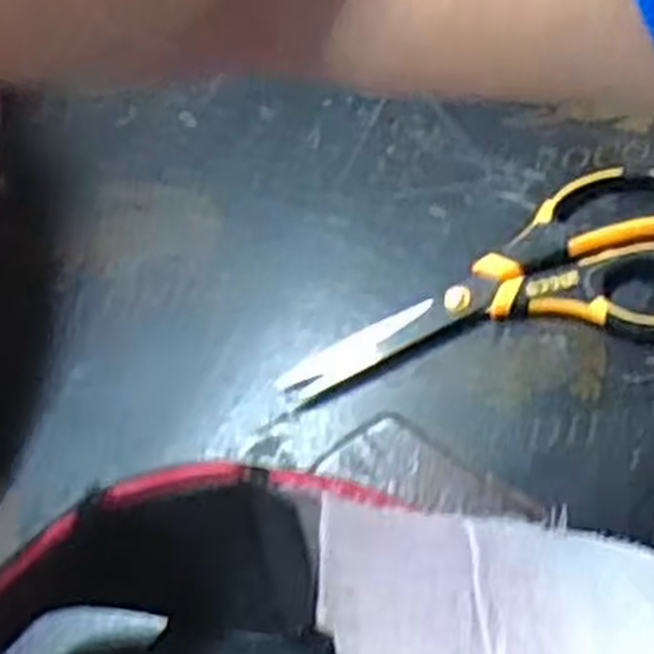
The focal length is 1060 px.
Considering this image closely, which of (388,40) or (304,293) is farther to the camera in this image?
(304,293)

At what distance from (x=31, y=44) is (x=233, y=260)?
28.3 centimetres

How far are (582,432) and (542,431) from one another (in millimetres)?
17

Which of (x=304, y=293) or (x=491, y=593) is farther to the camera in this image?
(x=304, y=293)

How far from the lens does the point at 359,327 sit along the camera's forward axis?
0.48 m

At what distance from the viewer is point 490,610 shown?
357 mm

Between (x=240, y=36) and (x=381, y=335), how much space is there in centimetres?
23.7

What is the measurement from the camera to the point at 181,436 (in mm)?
473

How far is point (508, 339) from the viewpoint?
46.6cm

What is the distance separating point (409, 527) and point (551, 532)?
4.8 centimetres

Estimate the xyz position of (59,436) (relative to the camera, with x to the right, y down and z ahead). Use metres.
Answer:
(-0.114, 0.048, 0.482)

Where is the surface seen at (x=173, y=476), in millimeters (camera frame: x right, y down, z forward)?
(-49, 49, 357)

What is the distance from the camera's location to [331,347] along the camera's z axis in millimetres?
479

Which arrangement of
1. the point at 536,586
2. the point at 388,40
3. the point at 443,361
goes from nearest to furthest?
the point at 388,40, the point at 536,586, the point at 443,361

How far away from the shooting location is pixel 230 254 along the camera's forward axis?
1.701 feet

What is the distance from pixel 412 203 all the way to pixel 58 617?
0.24 metres

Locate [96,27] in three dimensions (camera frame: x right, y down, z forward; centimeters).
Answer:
(-4.9, -6.5, 23.8)

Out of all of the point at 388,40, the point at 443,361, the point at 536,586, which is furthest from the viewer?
the point at 443,361

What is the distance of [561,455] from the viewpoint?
43.2cm

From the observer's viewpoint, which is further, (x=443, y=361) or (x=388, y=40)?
(x=443, y=361)

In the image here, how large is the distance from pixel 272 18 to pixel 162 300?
27.7 centimetres

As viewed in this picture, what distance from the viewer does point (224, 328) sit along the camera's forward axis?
50.0cm

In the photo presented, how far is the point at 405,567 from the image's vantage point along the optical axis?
1.182ft
